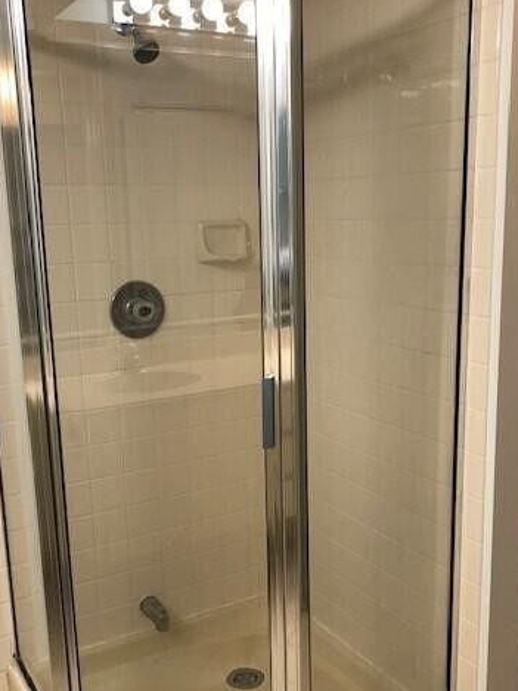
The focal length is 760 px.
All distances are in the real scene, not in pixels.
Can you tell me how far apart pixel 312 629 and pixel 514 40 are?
136 cm

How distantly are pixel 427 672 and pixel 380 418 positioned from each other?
0.68 metres

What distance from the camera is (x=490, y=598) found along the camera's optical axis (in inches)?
70.8

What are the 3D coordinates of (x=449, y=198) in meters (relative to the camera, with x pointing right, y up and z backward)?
(0.44, 0.34, -1.78)

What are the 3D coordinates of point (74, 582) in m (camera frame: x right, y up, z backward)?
(-0.50, -0.64, -2.04)

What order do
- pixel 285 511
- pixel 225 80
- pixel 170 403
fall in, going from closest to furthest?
pixel 285 511, pixel 225 80, pixel 170 403

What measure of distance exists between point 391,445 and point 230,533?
0.58 m

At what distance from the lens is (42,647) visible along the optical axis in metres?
2.05

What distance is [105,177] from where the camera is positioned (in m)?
2.13

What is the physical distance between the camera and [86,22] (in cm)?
189

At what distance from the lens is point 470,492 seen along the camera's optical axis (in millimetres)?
1812

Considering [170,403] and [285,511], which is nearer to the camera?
[285,511]

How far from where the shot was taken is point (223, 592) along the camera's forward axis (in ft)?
7.51

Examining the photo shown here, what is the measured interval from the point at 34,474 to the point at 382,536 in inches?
37.1

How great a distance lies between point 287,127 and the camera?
4.90 feet

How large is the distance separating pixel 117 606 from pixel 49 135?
54.1 inches

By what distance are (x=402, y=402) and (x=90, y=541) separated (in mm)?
991

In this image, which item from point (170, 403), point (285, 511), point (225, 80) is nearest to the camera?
point (285, 511)

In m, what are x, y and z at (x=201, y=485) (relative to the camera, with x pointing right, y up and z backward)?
(-0.18, -0.43, -2.35)

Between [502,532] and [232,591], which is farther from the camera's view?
[232,591]

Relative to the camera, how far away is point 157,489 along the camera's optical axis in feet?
7.78

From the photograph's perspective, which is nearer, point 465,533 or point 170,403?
point 465,533

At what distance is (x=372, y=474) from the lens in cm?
209
